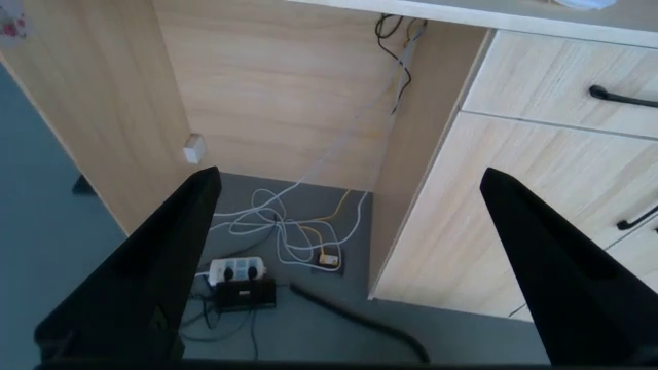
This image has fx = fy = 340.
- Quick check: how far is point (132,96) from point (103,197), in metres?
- 0.28 metres
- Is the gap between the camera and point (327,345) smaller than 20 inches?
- No
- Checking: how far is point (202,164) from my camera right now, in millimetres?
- 1409 millimetres
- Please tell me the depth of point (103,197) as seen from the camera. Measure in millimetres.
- 885 millimetres
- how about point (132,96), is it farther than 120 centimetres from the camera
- No
